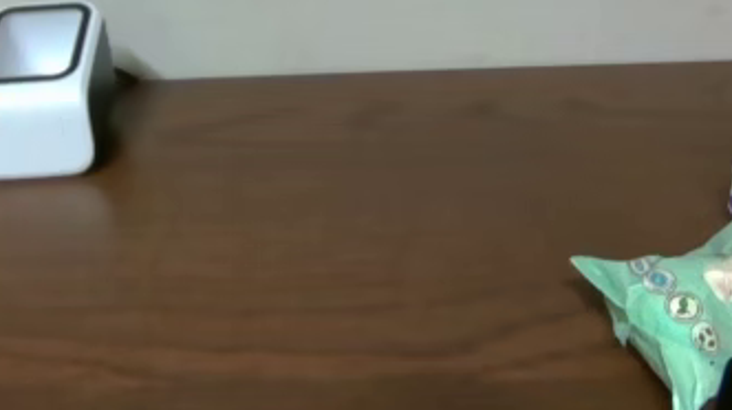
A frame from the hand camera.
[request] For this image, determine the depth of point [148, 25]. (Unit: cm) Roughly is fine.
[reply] About 58cm
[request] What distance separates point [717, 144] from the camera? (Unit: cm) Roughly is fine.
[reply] About 50cm
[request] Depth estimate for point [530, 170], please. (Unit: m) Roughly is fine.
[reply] About 0.48m
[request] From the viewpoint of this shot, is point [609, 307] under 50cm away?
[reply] Yes
